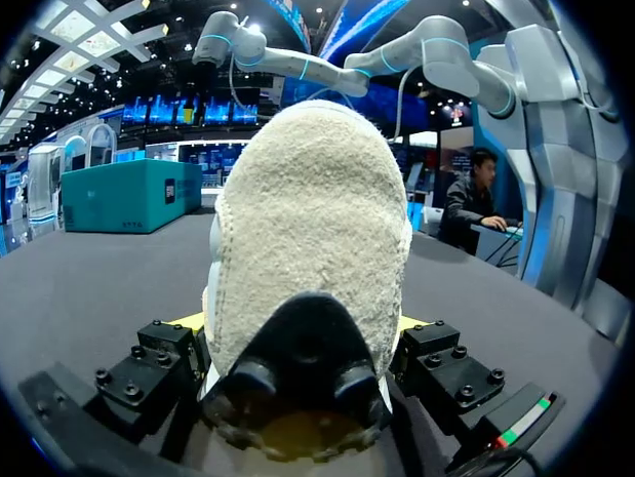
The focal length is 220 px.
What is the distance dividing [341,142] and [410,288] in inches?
7.92

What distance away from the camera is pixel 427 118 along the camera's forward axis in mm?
2822

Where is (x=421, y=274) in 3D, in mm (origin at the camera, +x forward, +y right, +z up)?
(255, 133, -46)

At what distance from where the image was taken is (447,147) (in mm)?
3969

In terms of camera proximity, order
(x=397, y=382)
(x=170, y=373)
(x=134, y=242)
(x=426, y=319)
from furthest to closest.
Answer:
(x=134, y=242) > (x=426, y=319) > (x=397, y=382) > (x=170, y=373)

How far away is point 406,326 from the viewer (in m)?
0.084

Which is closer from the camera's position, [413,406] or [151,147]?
[413,406]

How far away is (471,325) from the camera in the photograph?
145 millimetres

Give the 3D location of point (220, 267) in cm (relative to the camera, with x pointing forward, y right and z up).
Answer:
(6.0, -2.9, -0.9)

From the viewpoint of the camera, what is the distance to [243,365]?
49mm

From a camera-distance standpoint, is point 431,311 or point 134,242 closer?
point 431,311

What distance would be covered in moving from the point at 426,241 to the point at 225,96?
531.3 cm

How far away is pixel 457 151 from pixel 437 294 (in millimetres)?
5031

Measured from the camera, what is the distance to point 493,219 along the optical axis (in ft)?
2.871

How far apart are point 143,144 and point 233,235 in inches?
238.41

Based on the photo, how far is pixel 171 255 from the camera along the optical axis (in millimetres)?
242

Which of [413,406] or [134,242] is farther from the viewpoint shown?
[134,242]

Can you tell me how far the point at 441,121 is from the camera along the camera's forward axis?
392.2 cm

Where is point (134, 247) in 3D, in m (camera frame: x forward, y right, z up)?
(0.245, -0.278, -0.015)

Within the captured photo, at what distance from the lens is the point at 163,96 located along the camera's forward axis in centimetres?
340.9

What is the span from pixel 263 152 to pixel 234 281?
0.039 metres

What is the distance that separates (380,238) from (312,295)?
2.6 centimetres

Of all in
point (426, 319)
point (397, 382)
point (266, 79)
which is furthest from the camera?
point (266, 79)
